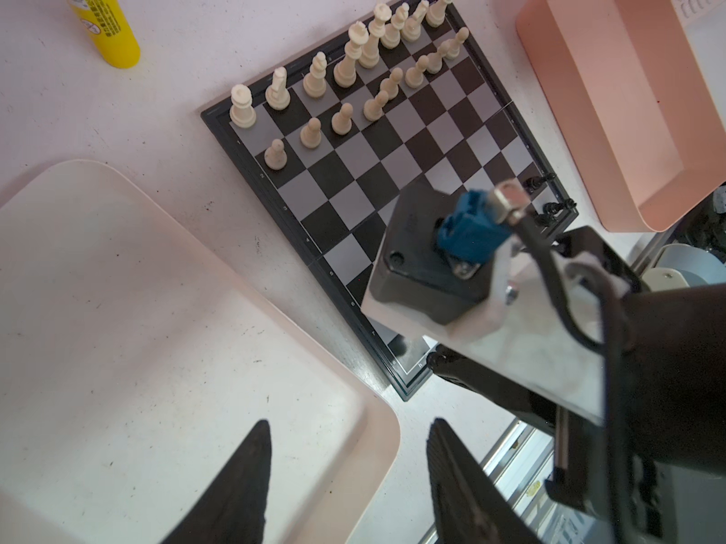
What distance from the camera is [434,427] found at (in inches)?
3.61

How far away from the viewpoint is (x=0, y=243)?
160mm

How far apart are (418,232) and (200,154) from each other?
205 mm

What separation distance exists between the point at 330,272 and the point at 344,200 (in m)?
0.05

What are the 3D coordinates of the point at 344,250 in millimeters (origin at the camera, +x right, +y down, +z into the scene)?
(-15, -15, 232)

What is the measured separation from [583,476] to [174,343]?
0.23m

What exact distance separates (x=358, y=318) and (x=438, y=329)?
0.13 m

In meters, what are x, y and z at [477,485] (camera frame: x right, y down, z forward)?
(0.025, 0.044, 0.070)

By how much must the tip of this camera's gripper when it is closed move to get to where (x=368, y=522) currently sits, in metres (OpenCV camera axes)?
(0.009, 0.137, 0.150)

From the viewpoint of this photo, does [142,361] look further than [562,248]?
Yes

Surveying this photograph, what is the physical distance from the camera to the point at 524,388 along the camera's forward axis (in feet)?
0.41

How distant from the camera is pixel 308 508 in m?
0.23

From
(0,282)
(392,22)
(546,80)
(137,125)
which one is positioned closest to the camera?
(0,282)

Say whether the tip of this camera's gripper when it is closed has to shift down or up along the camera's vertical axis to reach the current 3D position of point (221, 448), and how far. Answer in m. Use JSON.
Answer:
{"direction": "down", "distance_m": 0.066}

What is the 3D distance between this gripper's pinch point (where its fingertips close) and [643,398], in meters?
0.10

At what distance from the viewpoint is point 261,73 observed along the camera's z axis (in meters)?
0.24

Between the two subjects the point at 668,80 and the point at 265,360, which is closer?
the point at 265,360

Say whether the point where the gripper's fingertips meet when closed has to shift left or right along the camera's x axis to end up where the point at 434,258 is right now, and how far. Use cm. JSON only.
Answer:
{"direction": "right", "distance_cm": 2.6}

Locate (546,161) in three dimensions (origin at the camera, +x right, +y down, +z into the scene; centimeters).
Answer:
(17.8, -10.1, 30.5)

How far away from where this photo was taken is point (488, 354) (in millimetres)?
103

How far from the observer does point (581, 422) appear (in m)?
0.11

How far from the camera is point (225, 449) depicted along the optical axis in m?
0.21

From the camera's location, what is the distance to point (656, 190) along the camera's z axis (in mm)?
388

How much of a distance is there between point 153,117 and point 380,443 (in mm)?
280

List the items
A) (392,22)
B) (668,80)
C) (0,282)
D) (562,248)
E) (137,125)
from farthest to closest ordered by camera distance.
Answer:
(668,80), (392,22), (137,125), (0,282), (562,248)

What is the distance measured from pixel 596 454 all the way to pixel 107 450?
0.858 ft

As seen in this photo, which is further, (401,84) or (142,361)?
(401,84)
